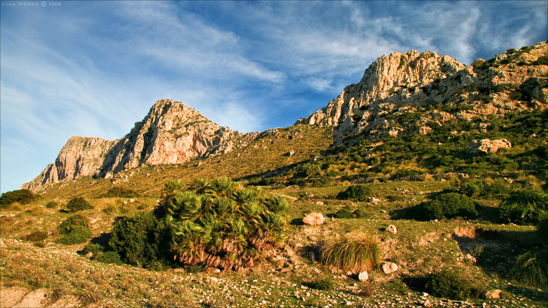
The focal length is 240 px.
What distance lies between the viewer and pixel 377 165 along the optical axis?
98.0ft

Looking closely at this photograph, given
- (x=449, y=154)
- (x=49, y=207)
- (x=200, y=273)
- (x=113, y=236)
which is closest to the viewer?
(x=200, y=273)

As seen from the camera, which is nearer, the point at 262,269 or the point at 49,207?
the point at 262,269

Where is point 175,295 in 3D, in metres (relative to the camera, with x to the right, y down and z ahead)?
(-3.05, 4.42, 7.37)

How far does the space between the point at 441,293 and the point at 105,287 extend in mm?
10822

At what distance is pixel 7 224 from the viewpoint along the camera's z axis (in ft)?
47.4

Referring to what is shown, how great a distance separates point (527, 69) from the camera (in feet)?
119

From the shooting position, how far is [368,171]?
29.5m

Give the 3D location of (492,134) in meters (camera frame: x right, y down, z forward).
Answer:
(25.75, -2.28, 27.86)

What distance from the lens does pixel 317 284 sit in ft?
26.5

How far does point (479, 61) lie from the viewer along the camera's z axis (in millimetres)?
49156

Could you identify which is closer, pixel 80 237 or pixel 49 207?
pixel 80 237

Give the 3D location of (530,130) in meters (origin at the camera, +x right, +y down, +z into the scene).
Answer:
(27.67, -2.55, 25.47)

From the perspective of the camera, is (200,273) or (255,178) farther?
(255,178)

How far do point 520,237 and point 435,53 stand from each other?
71.1m

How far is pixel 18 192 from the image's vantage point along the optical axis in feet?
62.7

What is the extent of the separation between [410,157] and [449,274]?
24194 mm

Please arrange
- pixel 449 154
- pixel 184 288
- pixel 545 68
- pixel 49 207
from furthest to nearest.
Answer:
pixel 545 68 > pixel 449 154 > pixel 49 207 > pixel 184 288

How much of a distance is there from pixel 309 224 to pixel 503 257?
7657 millimetres

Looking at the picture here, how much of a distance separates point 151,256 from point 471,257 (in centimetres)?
1315

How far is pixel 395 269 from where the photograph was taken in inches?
343

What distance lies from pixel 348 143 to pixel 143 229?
3956cm

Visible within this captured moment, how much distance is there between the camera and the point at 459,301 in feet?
21.4
